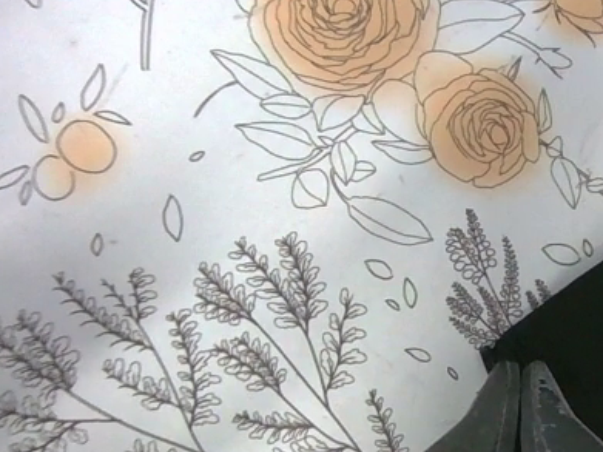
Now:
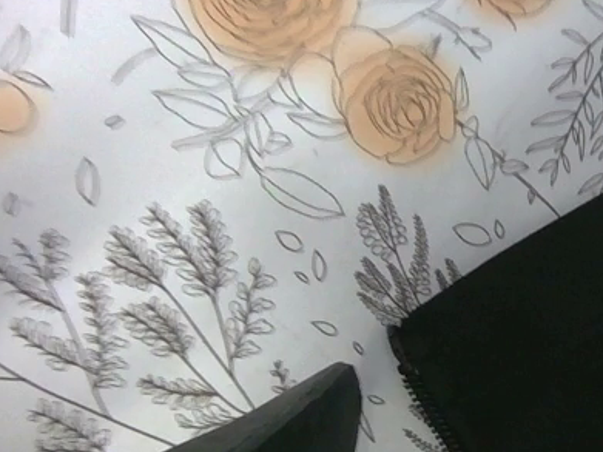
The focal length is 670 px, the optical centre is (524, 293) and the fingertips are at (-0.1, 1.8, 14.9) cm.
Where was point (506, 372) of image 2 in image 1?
[602, 389]
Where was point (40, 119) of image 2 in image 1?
[123, 157]
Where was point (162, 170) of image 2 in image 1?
[248, 203]
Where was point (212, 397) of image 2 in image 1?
[307, 429]
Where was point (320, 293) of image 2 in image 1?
[411, 320]
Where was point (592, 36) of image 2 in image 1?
out of view
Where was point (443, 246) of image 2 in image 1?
[533, 267]
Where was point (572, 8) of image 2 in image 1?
out of view
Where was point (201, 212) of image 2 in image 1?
[289, 244]
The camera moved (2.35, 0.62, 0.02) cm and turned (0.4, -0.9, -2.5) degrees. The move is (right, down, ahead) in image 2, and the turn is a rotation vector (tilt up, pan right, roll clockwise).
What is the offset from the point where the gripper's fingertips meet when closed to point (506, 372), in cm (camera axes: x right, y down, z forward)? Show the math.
Same point in image 1: (602, 389)
Lens distortion: small
Corrected for the turn = (602, 389) rotated by (-0.4, 0.9, 2.5) degrees = (608, 398)
Disparity in x = 608 - 506 = 102 px
Pixels from centre = 608 - 524 = 84 px
Depth = (focal length × move right - pixels from centre × move ahead) / disparity = (670 × 2.35 - 84 × 0.02) / 102 = (1574.5 - 1.68) / 102 = 1572.82 / 102 = 15.4 cm
Right of the camera = (x - centre x) × depth / focal length = (506 - 524) × 15.4 / 670 = -0.4 cm
Down from the camera = (y - centre y) × depth / focal length = (372 - 293) × 15.4 / 670 = 1.8 cm
From the fingertips = (right, down, depth) - fingertips = (-0.4, 1.8, 15.4) - (-0.1, 1.8, 14.9) = (-0.3, 0.0, 0.5) cm
Is that point where the fingertips would close? yes
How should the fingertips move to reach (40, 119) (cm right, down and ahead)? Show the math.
Same point in image 1: (123, 157)
Lens distortion: small
Corrected for the turn = (123, 157) rotated by (-0.4, 0.9, 2.5) degrees = (144, 146)
Disparity in x = 144 - 40 = 104 px
Pixels from centre = 144 - 524 = -380 px
Depth = (focal length × move right - pixels from centre × move ahead) / disparity = (670 × 2.35 - (-380) × 0.02) / 104 = (1574.5 - (-7.6)) / 104 = 1582.1 / 104 = 15.2 cm
Right of the camera = (x - centre x) × depth / focal length = (40 - 524) × 15.2 / 670 = -11.0 cm
Down from the camera = (y - centre y) × depth / focal length = (119 - 293) × 15.2 / 670 = -3.9 cm
From the fingertips = (right, down, depth) - fingertips = (-11.0, -3.9, 15.2) - (-0.1, 1.8, 14.9) = (-10.9, -5.7, 0.3) cm
Is that point where the fingertips would close? no
